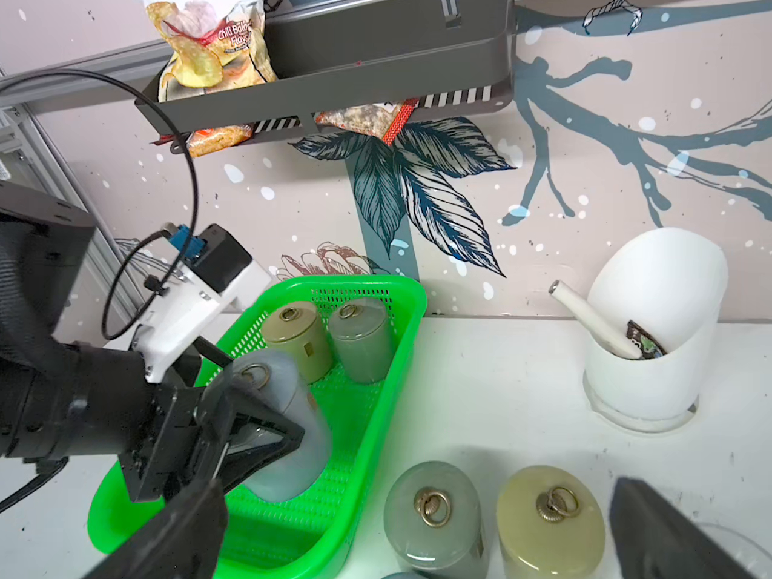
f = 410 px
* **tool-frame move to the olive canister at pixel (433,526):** 1 inch right, then 8 inches down, then 5 inches forward
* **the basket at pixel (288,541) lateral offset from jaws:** 5 inches left
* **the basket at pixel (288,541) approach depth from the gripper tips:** 8 inches
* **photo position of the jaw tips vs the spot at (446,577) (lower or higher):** higher
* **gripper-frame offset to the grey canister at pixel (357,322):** 3 inches left, then 8 inches down, then 15 inches forward
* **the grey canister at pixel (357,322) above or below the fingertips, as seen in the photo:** above
